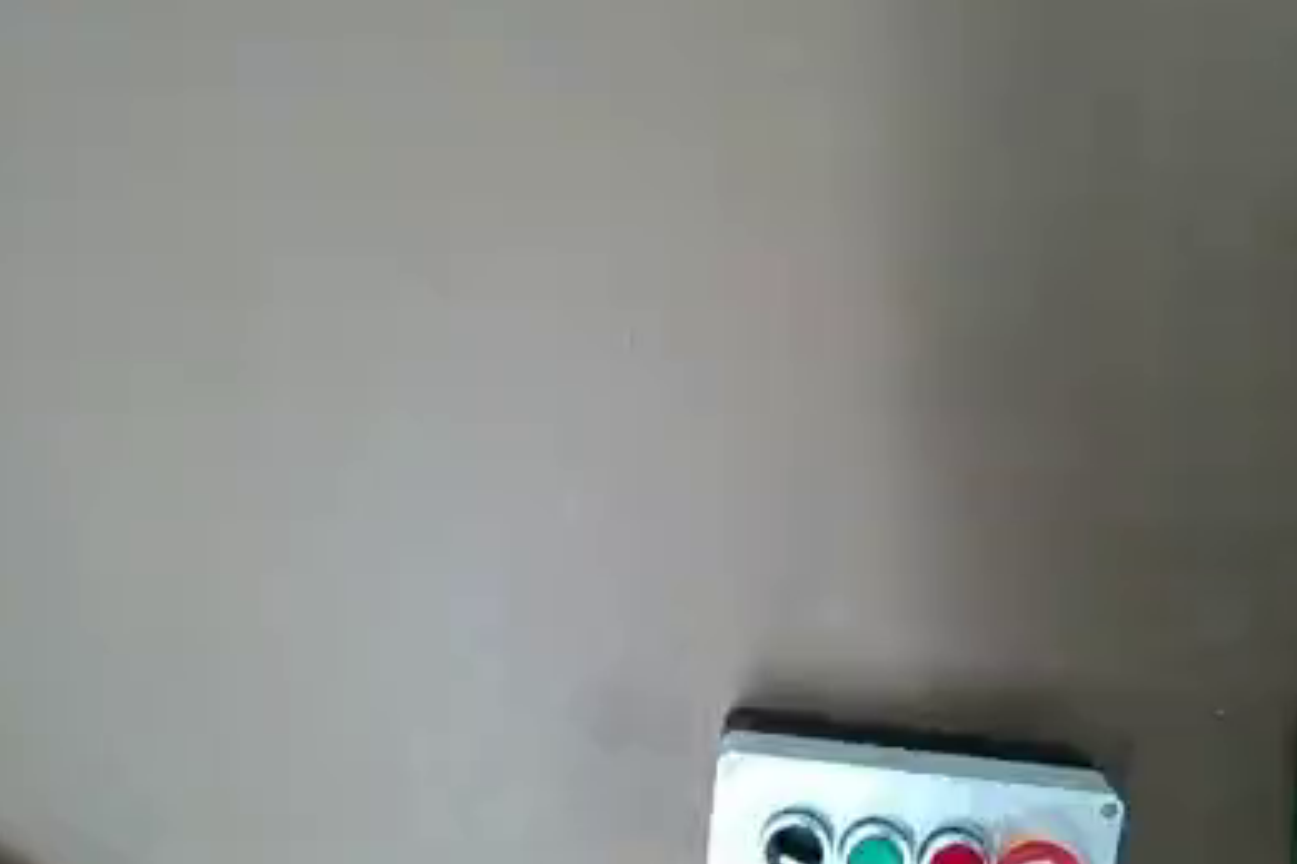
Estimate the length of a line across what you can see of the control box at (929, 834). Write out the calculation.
True span ≈ 16.9 cm
Edges: (714, 810), (1119, 856)
Span in pixels = sqrt((1119 - 714)^2 + (856 - 810)^2) = 408 px
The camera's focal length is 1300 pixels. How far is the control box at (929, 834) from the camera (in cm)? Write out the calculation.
Distance = focal length * true span / span in pixels = 1300 * 16.9 / 408 = 53.8 cm
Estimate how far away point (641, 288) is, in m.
0.562
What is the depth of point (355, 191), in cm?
55.3
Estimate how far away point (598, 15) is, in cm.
54.0
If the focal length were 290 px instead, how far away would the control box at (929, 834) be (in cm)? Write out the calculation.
Distance = focal length * true span / span in pixels = 290 * 16.9 / 408 = 12.0 cm
